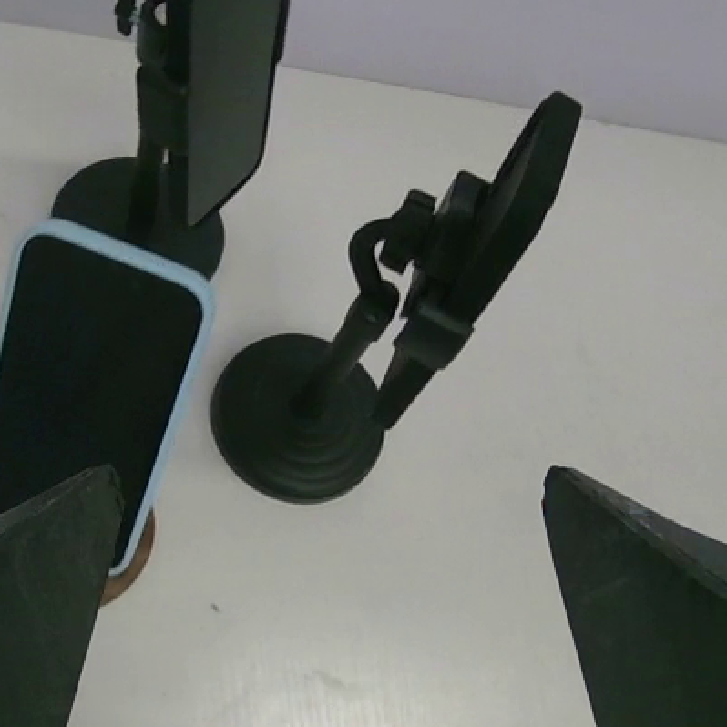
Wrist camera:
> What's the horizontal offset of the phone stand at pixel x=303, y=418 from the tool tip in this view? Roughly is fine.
2 cm left
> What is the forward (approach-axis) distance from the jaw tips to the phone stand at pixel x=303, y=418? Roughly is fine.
19 cm
